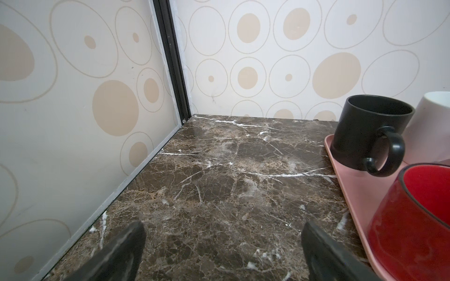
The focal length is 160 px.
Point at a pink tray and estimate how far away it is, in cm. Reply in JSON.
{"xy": [364, 188], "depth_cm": 23.6}
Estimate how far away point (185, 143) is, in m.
0.381
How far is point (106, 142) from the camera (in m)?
0.307
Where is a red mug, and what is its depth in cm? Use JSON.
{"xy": [408, 234], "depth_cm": 13.8}
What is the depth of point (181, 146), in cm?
37.2
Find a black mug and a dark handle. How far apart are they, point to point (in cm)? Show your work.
Black mug: pixel (375, 117), depth ≈ 22.1 cm
Dark handle: pixel (386, 132), depth ≈ 21.5 cm
Gap across the image ≈ 2.1 cm
Depth gap = 22.1 − 21.5 = 0.6 cm
Distance = √(gap across the image² + depth gap²) = √(2.1² + 0.6²) = 2.2 cm
